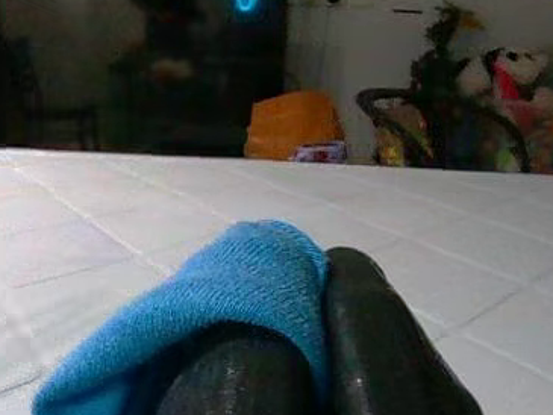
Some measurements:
Question: Would you say the spot at (96, 300) sits under 710mm away from the camera? Write 1 for yes and 0 for no.
Answer: 1

Question: Depth of the spot at (274, 287) from the viewer (mm)?
Answer: 75mm, roughly.

Question: Let me check the distance from the spot at (503, 306) to the spot at (274, 287). [mm]
Answer: The distance is about 347mm.

Question: depth of the spot at (467, 341)
[mm]
Answer: Close to 341mm.

